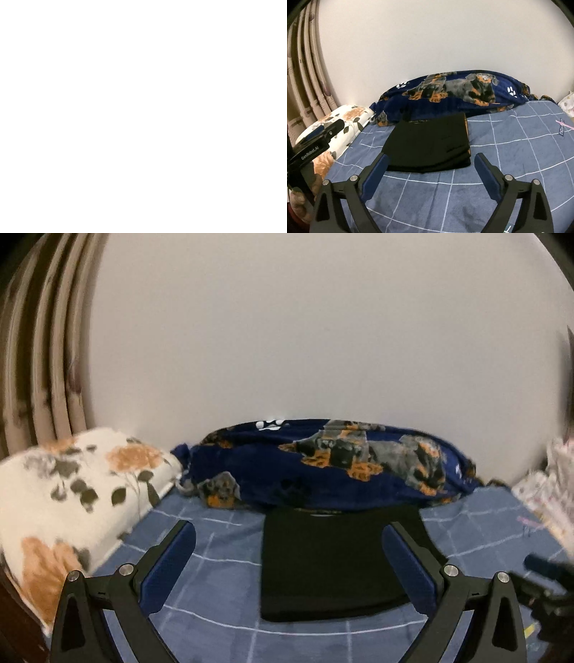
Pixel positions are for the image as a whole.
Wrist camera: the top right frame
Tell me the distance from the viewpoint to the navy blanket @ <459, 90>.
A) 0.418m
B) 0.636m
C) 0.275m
A)
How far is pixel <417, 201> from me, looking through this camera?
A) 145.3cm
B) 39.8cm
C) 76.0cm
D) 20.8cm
D)
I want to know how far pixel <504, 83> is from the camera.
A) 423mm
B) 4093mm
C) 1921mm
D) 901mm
A)
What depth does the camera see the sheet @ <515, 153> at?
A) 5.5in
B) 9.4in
B)
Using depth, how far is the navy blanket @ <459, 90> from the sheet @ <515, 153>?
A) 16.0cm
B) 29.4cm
B)
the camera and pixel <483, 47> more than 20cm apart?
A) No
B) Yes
B)
